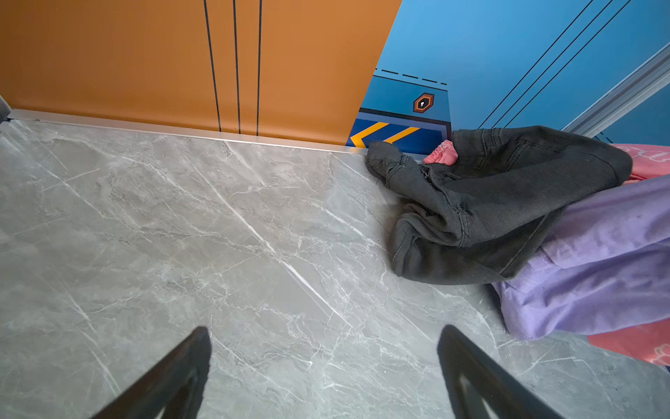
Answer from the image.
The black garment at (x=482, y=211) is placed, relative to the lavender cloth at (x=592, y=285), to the left in this shot.
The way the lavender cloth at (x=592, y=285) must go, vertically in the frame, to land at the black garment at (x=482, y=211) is up.
